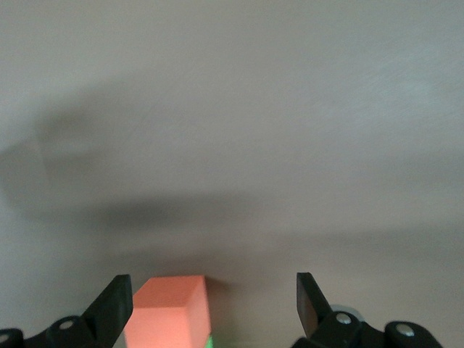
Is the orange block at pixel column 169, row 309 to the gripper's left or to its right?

left

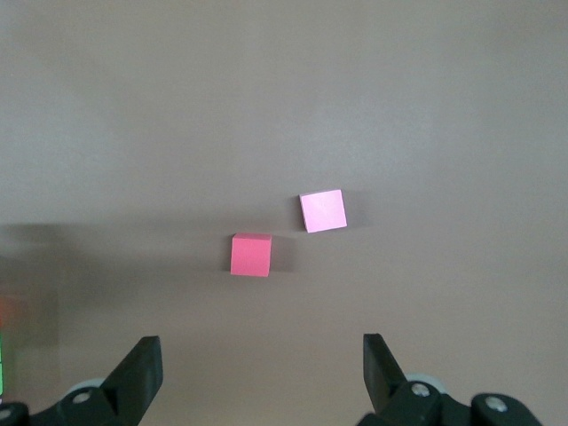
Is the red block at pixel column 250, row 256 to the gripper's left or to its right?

left

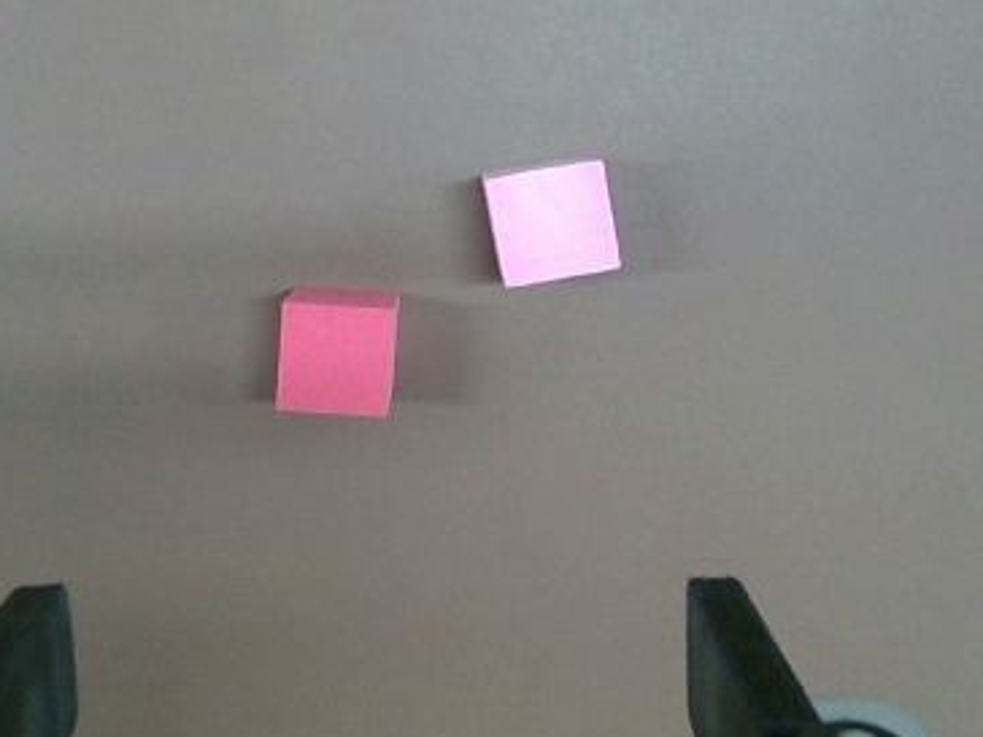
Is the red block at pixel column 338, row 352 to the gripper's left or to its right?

left

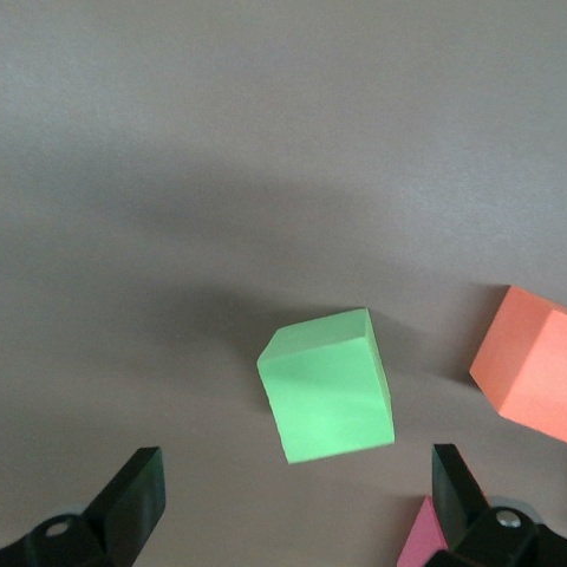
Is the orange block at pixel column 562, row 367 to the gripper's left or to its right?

right

